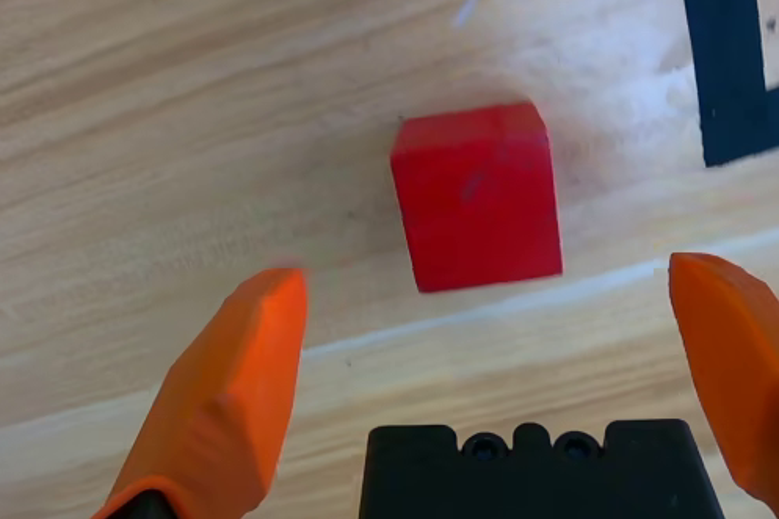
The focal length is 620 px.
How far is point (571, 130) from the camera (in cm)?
19.1
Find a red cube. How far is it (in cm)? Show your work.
Location: (477, 196)
Edges: (399, 208), (553, 186)
Span in the image = sqrt((553 - 399)^2 + (208 - 186)^2) = 156 px
Physical span: about 3.9 cm
Distance = focal length * physical span / span in the image = 620 * 3.9 / 156 = 15.5 cm
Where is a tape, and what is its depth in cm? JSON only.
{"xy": [728, 24], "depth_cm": 17.7}
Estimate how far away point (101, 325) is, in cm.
22.2
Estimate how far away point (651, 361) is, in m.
0.225
